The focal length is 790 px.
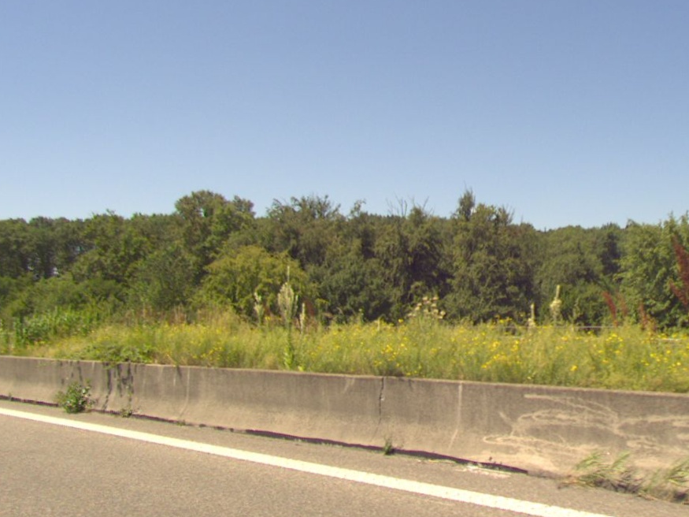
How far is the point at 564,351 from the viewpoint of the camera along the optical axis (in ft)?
24.5

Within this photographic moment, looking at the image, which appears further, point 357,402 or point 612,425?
point 357,402

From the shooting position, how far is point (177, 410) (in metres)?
11.5

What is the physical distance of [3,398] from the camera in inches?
627

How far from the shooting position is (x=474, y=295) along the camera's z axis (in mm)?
78321

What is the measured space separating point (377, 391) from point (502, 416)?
175 centimetres

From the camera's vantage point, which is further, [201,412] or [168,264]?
[168,264]

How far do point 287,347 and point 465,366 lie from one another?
290cm

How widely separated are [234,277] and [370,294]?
623 inches

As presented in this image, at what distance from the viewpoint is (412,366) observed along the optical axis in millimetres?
8570

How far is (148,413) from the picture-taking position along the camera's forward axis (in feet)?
39.3

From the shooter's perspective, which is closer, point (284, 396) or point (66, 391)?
point (284, 396)

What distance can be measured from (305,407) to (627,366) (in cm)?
407

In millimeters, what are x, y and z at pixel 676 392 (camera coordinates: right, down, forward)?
(2781, 1081, 6223)

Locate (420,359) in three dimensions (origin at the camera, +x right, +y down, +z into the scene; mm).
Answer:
(848, 1096, 8645)

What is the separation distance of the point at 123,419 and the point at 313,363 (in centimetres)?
387

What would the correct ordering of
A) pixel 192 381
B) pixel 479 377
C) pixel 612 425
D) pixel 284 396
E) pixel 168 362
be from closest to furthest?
pixel 612 425 → pixel 479 377 → pixel 284 396 → pixel 192 381 → pixel 168 362

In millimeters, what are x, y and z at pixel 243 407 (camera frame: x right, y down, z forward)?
(-1290, 1906, 10430)

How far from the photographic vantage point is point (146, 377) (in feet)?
40.8

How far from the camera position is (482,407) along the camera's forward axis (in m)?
7.62

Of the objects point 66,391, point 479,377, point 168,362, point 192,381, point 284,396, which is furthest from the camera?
point 66,391

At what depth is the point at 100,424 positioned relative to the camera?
11858 mm

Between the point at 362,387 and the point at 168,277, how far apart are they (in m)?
75.0
